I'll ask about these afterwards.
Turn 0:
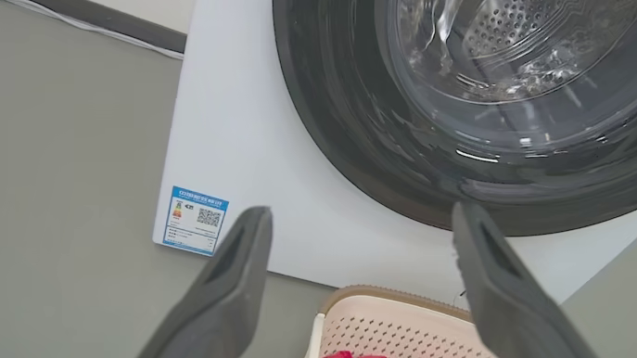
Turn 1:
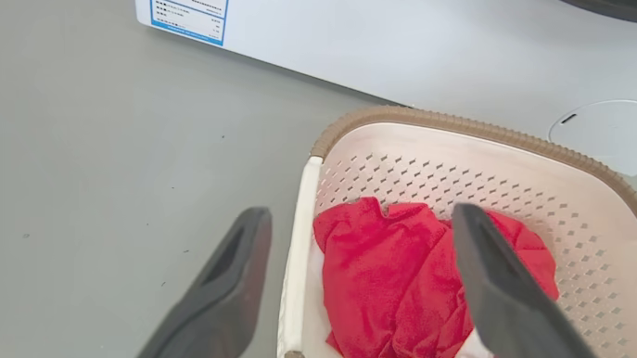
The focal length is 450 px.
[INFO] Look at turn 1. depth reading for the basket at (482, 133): 38.2 centimetres.
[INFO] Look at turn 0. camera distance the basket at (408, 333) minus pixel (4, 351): 9.0 centimetres.
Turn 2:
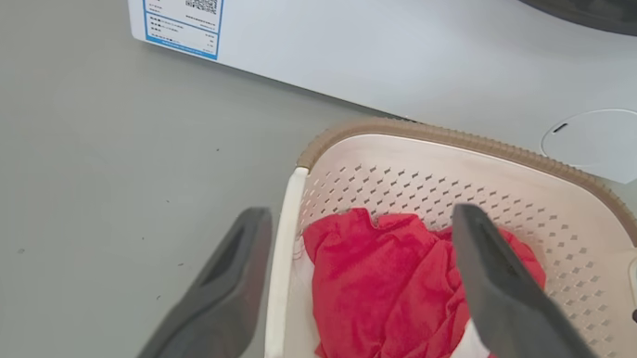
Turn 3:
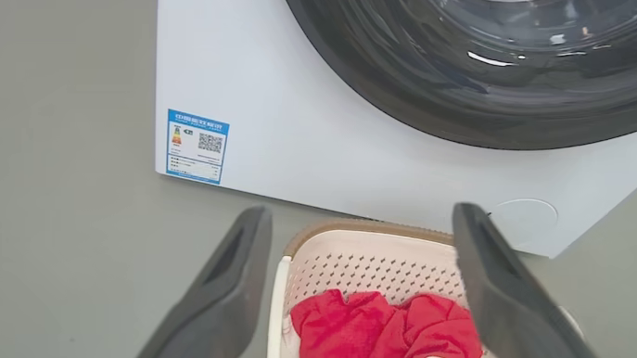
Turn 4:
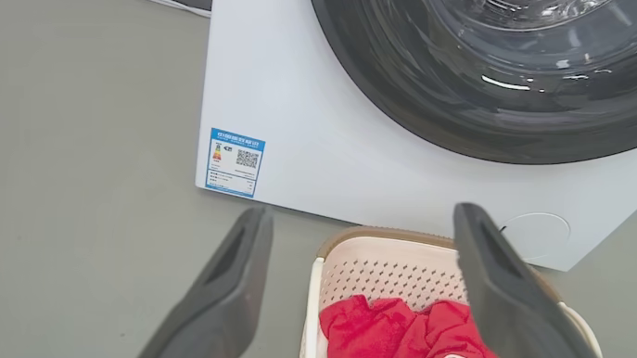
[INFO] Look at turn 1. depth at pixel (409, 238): 41.9 centimetres.
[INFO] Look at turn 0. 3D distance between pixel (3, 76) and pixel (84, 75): 12.0 centimetres.
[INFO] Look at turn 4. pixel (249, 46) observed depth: 49.8 centimetres.
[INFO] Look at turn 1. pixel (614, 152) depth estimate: 52.9 centimetres.
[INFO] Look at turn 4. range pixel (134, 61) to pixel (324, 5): 51.9 centimetres.
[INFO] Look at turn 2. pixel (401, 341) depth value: 38.1 centimetres.
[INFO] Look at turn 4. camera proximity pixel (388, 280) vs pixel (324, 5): Pixel (324, 5).
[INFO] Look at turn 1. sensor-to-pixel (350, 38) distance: 42.8 centimetres.
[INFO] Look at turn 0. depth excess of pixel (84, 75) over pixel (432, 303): 30.2 centimetres.
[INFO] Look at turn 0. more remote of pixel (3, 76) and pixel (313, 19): Pixel (3, 76).
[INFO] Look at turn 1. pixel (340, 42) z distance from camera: 43.1 centimetres.
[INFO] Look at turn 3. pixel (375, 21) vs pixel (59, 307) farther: Pixel (59, 307).
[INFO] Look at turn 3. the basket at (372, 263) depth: 54.0 centimetres.
